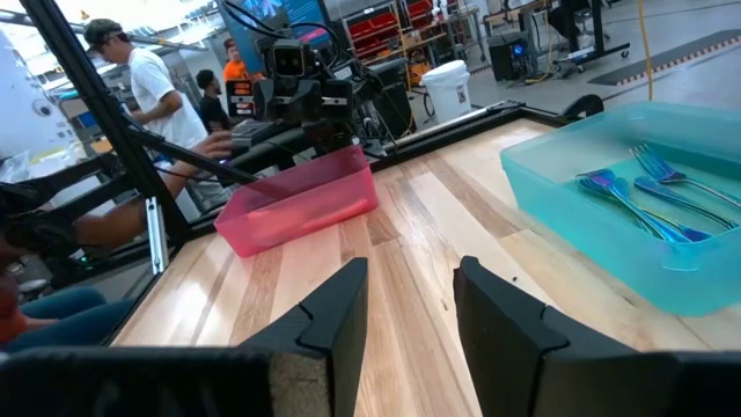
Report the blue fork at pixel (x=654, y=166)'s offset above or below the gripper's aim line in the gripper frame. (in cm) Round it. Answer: 4 down
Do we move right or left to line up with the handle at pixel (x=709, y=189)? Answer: right
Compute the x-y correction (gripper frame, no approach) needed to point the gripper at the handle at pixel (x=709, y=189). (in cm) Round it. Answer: 30 right; 5 down
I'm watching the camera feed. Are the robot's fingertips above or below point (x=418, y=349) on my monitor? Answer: Above
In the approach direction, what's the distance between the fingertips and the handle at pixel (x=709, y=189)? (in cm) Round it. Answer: 24
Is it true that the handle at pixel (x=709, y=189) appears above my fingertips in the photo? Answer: Yes
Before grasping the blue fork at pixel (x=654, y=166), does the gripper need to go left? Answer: No
